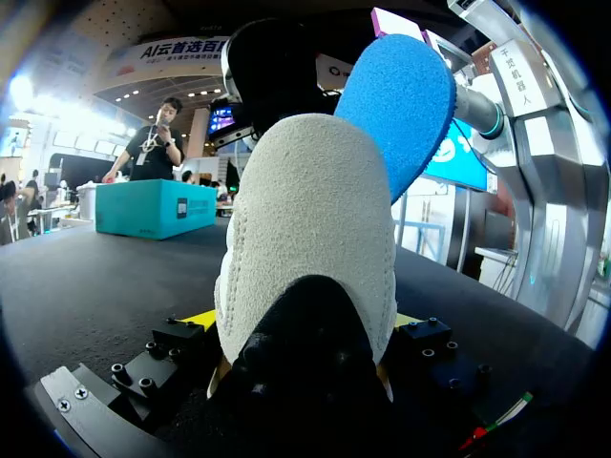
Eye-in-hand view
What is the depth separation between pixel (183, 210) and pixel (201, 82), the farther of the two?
approximately 4.34 metres
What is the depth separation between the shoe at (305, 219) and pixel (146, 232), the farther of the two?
approximately 0.31 metres
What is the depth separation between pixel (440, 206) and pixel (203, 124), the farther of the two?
approximately 2.78 metres
